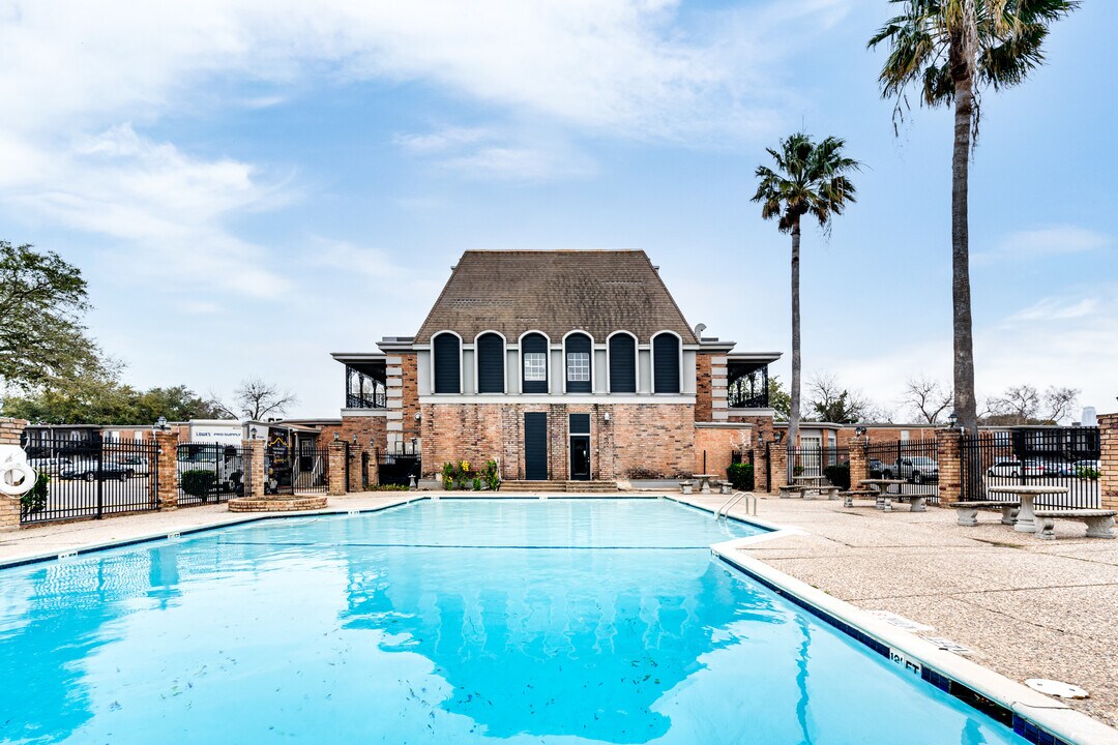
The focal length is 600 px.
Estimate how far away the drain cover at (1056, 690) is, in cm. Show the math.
Edges: (1024, 681), (1088, 696)
True size ≈ 40.7 cm
Apparent size = √((1088 − 1024)² + (696 − 681)²) = 66 px
Distance from the camera = focal length × true size ÷ apparent size = 600 × 40.7 ÷ 66 = 370.0 cm
